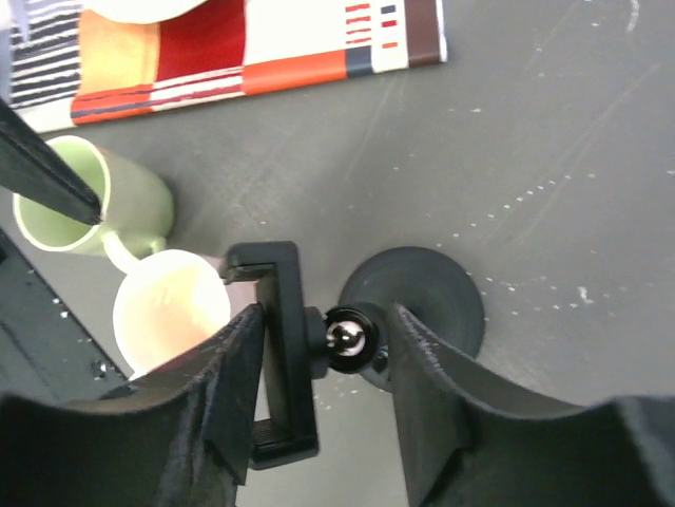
1. Under 20 cm from the camera, point (88,82)? (yes/no)
No.
2. which of point (288,442) and point (323,487) does the camera see from farther away
Point (323,487).
3. What's the z-distance of point (374,250) from the camera?
Approximately 33.5 cm.
4. Tell me if point (184,68) is beyond 80 cm from the camera. (yes/no)
No.
5. Which object has the greater depth, point (585,305) or point (23,336)?
Point (23,336), I'd say.
6. What distance separates point (374,250) from point (88,82)?
Around 33.8 cm, point to point.
